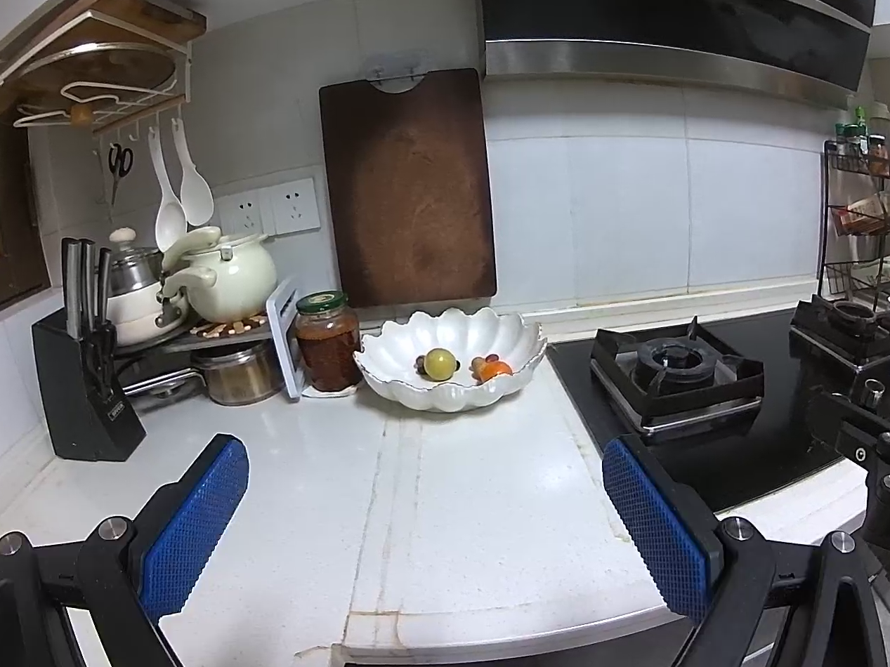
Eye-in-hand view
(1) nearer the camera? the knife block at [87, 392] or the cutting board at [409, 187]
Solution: The knife block
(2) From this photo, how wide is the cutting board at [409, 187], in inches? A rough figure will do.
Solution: ~11 in
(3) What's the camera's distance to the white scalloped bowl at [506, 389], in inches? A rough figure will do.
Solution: ~22 in
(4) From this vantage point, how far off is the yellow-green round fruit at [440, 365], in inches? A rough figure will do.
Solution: ~25 in
